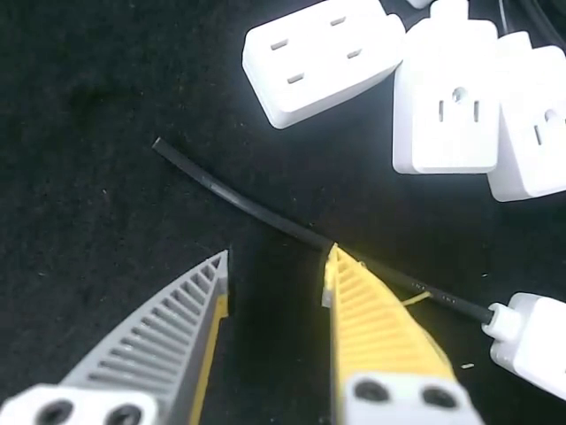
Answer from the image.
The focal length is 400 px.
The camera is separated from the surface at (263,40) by 125 millimetres.
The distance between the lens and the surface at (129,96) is 143 millimetres.
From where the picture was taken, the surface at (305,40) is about 127 millimetres away.
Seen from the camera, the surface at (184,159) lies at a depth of 139 millimetres.
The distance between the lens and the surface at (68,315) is 136 millimetres.
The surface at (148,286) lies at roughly 138 millimetres from the camera.
